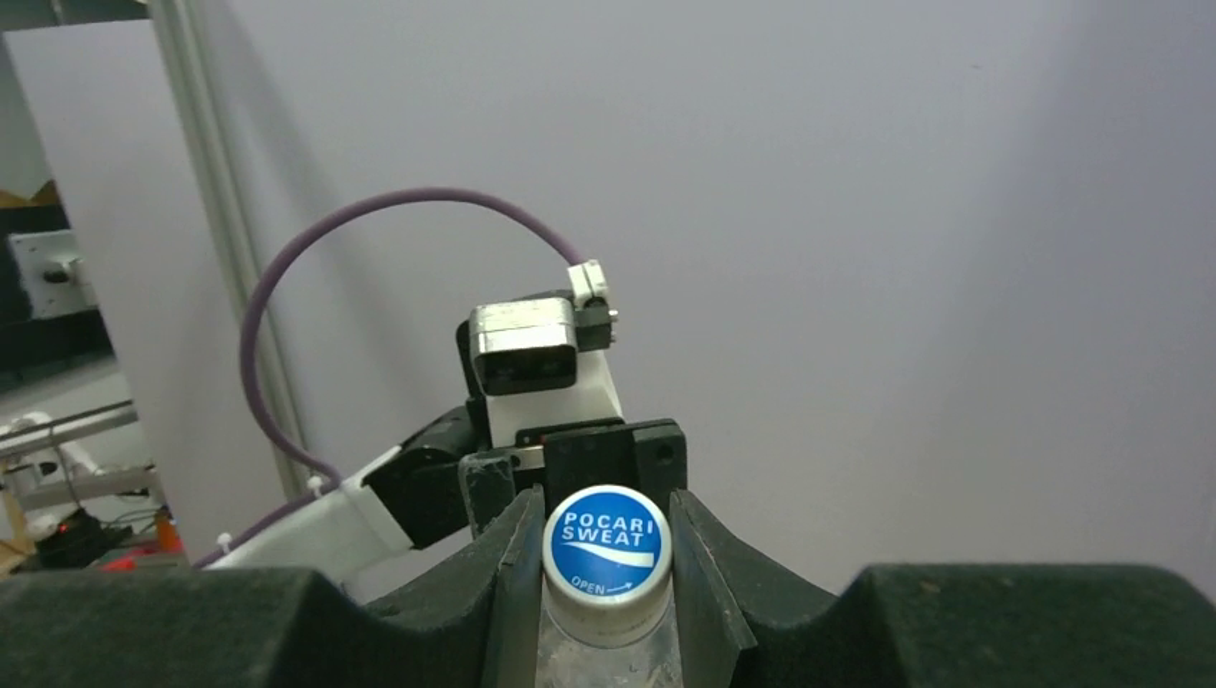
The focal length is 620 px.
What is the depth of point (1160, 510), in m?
0.70
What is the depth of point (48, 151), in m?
0.81
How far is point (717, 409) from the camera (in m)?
0.69
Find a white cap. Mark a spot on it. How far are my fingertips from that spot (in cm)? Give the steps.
Where the fingertips would meet: at (608, 504), depth ≈ 14.6 cm
White cap: at (605, 529), depth ≈ 11.9 cm
Ahead = object depth − fingertip depth = 11.9 − 14.6 = -2.7 cm
Right of the fingertips ≈ 0.0 cm
Down from the fingertips ≈ -0.2 cm
Distance = √(ahead² + right² + down²) = √((-2.7)² + 0.0² + (-0.2)²) = 2.7 cm
